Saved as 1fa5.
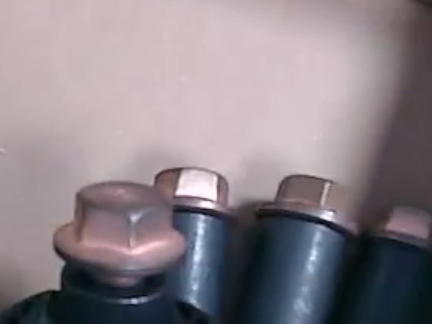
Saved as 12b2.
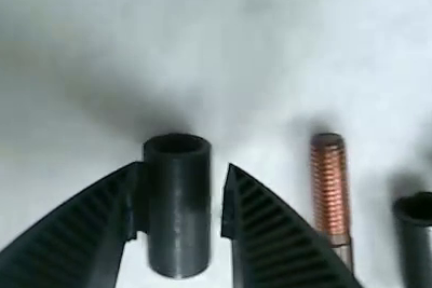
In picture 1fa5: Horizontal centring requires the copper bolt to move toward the right.
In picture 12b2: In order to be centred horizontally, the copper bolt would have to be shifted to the left.
